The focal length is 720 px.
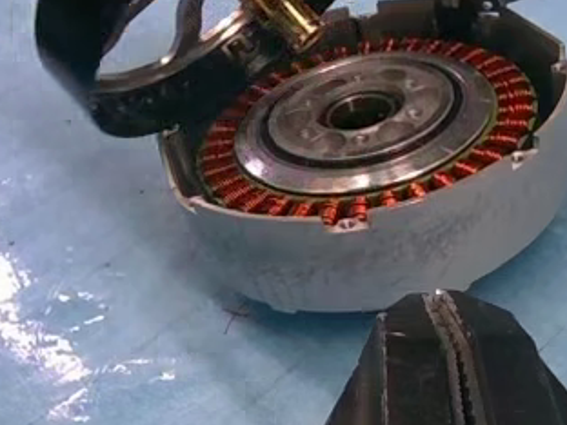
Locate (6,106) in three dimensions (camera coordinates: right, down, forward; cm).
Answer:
(-11.0, -4.2, 30.0)

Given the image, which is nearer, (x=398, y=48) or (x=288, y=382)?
(x=288, y=382)

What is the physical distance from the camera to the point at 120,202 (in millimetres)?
224

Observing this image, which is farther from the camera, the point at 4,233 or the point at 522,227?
the point at 4,233

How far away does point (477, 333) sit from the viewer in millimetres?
81

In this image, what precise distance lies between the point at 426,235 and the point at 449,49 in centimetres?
6.5

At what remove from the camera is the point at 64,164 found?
25.0 cm

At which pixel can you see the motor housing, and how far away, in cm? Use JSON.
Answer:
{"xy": [382, 193], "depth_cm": 14.6}

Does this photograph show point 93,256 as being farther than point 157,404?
Yes

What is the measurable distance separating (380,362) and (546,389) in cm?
1.8

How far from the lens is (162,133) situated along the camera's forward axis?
6.76 inches

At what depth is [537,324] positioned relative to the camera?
152 millimetres

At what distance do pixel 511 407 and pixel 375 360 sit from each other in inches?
0.63

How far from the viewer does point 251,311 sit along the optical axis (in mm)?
175

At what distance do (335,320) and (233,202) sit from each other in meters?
0.036

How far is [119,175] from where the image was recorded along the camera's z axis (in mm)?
237

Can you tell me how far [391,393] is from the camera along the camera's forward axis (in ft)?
0.235

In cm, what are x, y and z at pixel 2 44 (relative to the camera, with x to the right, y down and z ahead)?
(-13.3, -8.0, 35.8)
